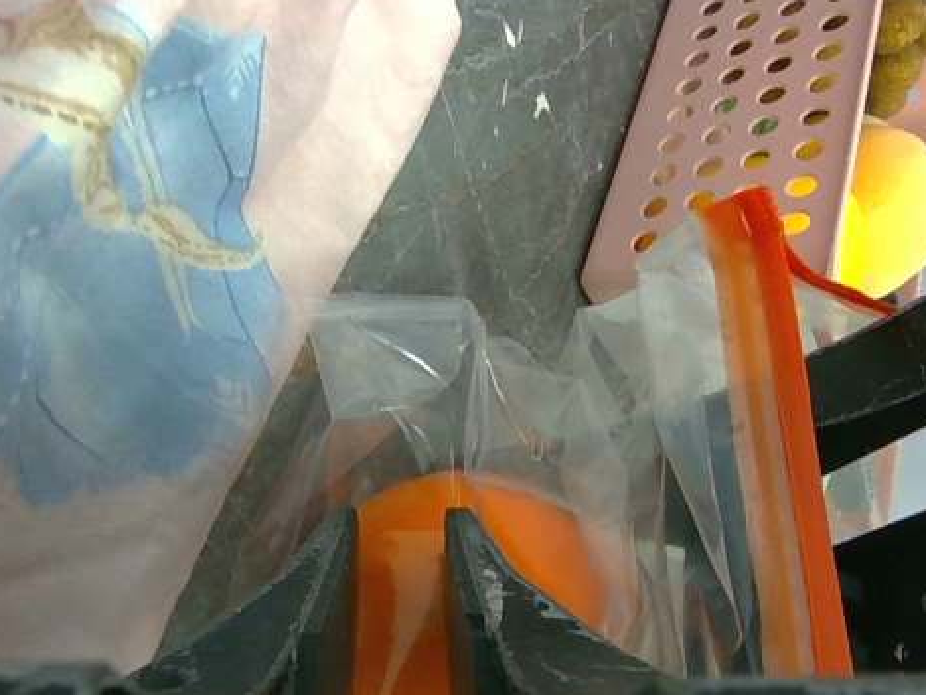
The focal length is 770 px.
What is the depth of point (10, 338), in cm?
8.9
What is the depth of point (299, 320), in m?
0.160
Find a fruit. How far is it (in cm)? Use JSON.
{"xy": [897, 184], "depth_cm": 30.0}
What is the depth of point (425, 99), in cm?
17.0
